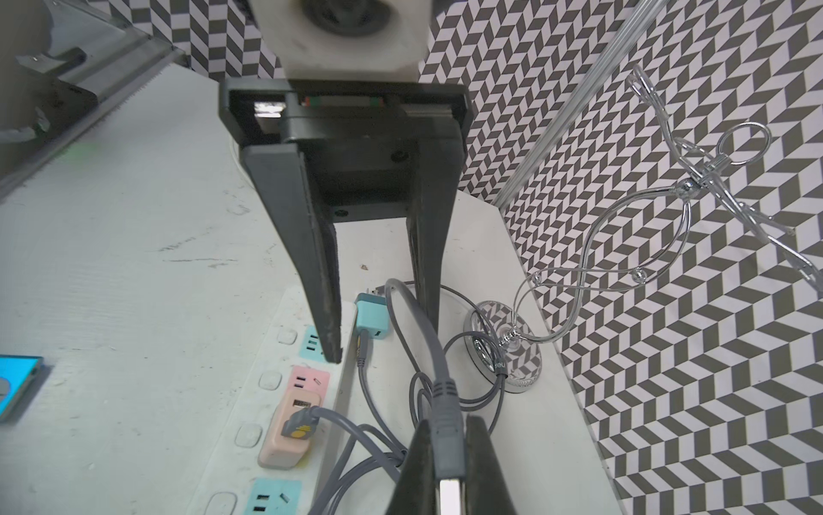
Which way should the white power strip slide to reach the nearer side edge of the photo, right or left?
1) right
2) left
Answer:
2
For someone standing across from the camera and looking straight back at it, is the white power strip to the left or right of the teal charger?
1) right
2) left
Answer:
1
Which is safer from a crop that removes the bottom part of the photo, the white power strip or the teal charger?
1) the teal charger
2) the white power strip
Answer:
1
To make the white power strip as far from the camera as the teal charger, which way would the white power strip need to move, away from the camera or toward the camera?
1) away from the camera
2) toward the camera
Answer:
1
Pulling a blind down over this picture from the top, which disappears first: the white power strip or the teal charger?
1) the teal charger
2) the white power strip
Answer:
1
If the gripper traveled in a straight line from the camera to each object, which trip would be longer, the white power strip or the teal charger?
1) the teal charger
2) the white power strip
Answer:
1
